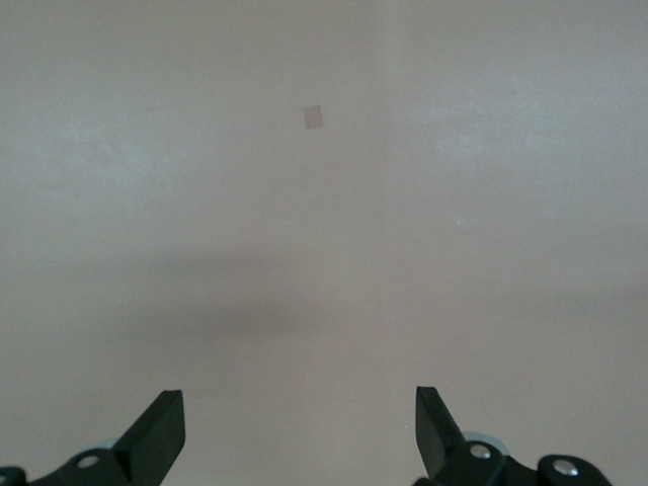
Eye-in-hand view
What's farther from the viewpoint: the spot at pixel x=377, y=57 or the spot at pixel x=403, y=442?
The spot at pixel x=403, y=442
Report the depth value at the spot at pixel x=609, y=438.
Approximately 57.4 cm
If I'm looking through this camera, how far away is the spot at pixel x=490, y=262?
Approximately 54.2 cm
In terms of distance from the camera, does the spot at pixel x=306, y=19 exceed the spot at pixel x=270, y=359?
No
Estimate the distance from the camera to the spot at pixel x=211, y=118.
Approximately 53.4 cm
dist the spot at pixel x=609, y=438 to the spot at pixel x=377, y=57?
Approximately 63.8 cm
